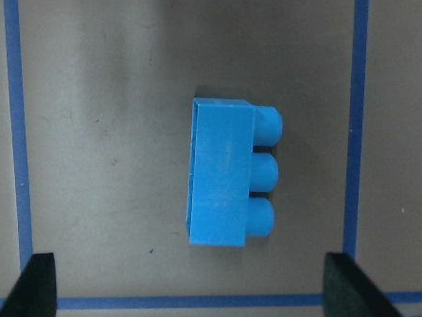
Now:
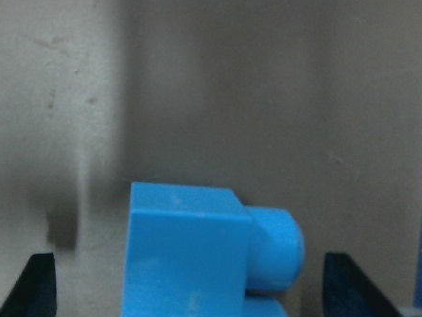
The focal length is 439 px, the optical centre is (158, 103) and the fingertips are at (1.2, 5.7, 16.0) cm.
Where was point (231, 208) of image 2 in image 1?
[245, 104]
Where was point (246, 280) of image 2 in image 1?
[254, 140]
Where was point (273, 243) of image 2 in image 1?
[267, 122]
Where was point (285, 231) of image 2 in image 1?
[273, 116]
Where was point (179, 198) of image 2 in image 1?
[218, 101]
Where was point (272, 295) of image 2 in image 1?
[267, 151]
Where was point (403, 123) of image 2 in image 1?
[336, 60]
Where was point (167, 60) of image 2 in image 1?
[202, 33]
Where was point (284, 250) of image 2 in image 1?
[273, 125]
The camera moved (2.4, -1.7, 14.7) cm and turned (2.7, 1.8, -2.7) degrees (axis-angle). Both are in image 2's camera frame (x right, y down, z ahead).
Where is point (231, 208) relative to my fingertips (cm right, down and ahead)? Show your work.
Match in image 1: (245, 104)
Lens distortion: small
With the camera's turn undone = (245, 104) rotated by (-2.7, -1.8, 2.7) degrees = (230, 128)
Parallax in y = 128 - 208 = -80 px
Pixels from centre = 128 - 103 = 25 px
Depth = (focal length × move down - pixels from centre × move ahead) / parallax = (439 × (-1.7) - 25 × 14.7) / (-80) = (-746.3 - 367.5) / (-80) = -1113.8 / (-80) = 13.9 cm
Right of the camera = (x - centre x) × depth / focal length = (231 - 158) × 13.9 / 439 = 2.3 cm
Down from the camera = (y - centre y) × depth / focal length = (208 - 103) × 13.9 / 439 = 3.3 cm
From the fingertips = (right, down, depth) - fingertips = (2.3, 3.3, 13.9) - (1.2, 5.7, 16.0) = (1.1, -2.4, -2.1) cm
Between the fingers? no
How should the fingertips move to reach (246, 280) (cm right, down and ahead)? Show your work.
Match in image 1: (254, 140)
Lens distortion: small
With the camera's turn undone = (254, 140) rotated by (-2.7, -1.8, 2.7) degrees = (238, 165)
Parallax in y = 165 - 280 = -115 px
Pixels from centre = 165 - 103 = 62 px
Depth = (focal length × move down - pixels from centre × move ahead) / parallax = (439 × (-1.7) - 62 × 14.7) / (-115) = (-746.3 - 911.4) / (-115) = -1657.7 / (-115) = 14.4 cm
Right of the camera = (x - centre x) × depth / focal length = (246 - 158) × 14.4 / 439 = 2.9 cm
Down from the camera = (y - centre y) × depth / focal length = (280 - 103) × 14.4 / 439 = 5.8 cm
From the fingertips = (right, down, depth) - fingertips = (2.9, 5.8, 14.4) - (1.2, 5.7, 16.0) = (1.7, 0.1, -1.6) cm
Between the fingers? yes
